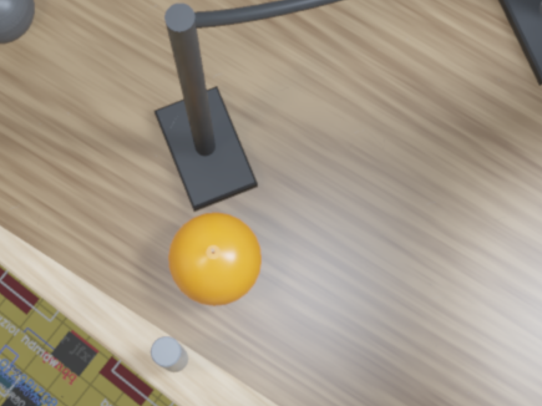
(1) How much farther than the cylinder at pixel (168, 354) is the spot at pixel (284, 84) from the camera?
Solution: 123 millimetres
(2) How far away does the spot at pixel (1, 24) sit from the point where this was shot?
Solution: 815 millimetres
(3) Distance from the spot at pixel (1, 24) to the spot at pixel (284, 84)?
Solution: 223 millimetres
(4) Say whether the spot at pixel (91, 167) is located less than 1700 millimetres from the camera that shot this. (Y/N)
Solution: Y
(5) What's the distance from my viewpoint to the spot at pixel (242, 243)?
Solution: 771 millimetres
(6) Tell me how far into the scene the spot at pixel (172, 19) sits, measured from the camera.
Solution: 568 millimetres
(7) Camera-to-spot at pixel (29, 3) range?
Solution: 827 millimetres
